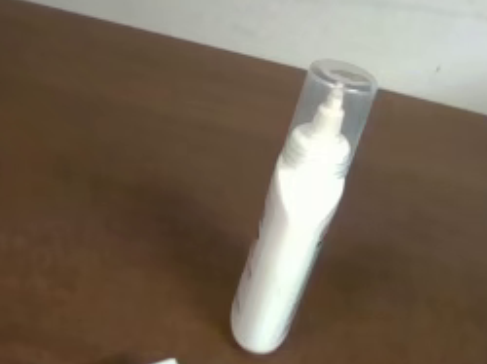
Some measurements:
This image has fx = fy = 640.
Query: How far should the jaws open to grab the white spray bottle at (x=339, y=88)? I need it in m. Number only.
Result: 0.03
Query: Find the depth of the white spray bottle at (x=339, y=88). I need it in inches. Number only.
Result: 10
